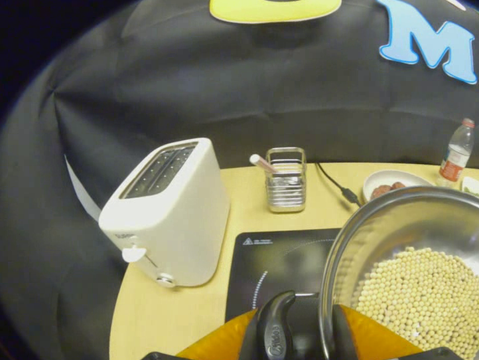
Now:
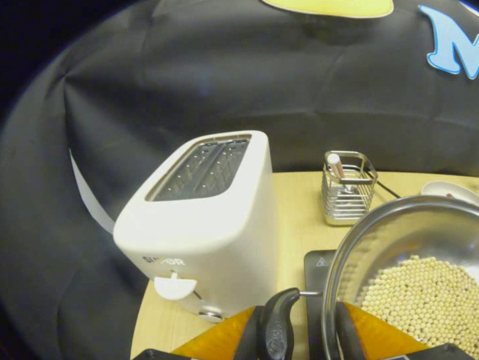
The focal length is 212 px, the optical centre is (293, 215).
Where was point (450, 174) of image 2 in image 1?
[409, 163]
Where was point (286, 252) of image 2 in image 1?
[233, 234]
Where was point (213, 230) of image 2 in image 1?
[148, 218]
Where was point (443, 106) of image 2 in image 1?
[398, 97]
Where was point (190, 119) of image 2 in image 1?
[160, 128]
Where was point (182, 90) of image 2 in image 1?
[153, 102]
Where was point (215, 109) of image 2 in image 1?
[181, 117]
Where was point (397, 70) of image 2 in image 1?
[344, 66]
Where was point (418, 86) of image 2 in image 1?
[368, 80]
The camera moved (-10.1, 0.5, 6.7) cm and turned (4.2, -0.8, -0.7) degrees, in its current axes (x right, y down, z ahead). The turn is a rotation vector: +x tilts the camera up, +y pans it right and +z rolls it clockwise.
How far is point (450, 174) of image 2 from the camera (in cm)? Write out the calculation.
Match in image 1: (409, 163)
Lens distortion: too large to triangulate
Estimated depth ≈ 50.9 cm
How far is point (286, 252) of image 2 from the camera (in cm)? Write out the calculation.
Match in image 1: (233, 234)
Lens distortion: too large to triangulate
Estimated depth ≈ 31.7 cm
